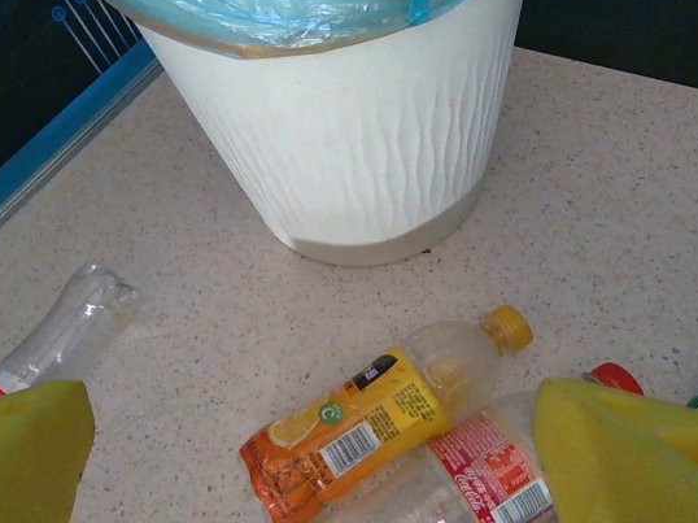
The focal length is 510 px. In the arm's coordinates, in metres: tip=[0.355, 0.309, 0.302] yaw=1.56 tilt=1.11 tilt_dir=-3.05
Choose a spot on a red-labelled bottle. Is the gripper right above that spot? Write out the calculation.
Red-labelled bottle: at (476, 471)
Spot straight below the gripper: below the image
Error right in the image: about 0.046 m
Error up in the image: about 0.025 m
Image right, in the arm's axes = (cos(yaw), sin(yaw)) = (cos(1.56), sin(1.56)) = (0.011, 1.000)
Image up, in the arm's axes = (-sin(yaw), cos(yaw)) = (-1.000, 0.011)
Move = error right * image right + error up * image up = 0.046 * (0.011, 1.000) + 0.025 * (-1.000, 0.011) = (-0.024, 0.046) m
New position = tip + move = (0.355, 0.309) + (-0.024, 0.046) = (0.331, 0.355) m
Distance to move = sqrt((-0.024)^2 + 0.046^2) = 0.052 m
Lined up (within 0.02 m)? 0.052 >= 0.02, so no
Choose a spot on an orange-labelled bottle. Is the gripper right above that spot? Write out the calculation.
Orange-labelled bottle: at (366, 426)
Spot straight below the gripper: below the image
Error right in the image: about -0.014 m
Error up in the image: about 0.054 m
Image right, in the arm's axes = (cos(yaw), sin(yaw)) = (cos(1.56), sin(1.56)) = (0.011, 1.000)
Image up, in the arm's axes = (-sin(yaw), cos(yaw)) = (-1.000, 0.011)
Move = error right * image right + error up * image up = -0.014 * (0.011, 1.000) + 0.054 * (-1.000, 0.011) = (-0.054, -0.013) m
New position = tip + move = (0.355, 0.309) + (-0.054, -0.013) = (0.301, 0.296) m
Distance to move = sqrt((-0.054)^2 + (-0.013)^2) = 0.056 m
Lined up (within 0.02 m)? 0.056 >= 0.02, so no
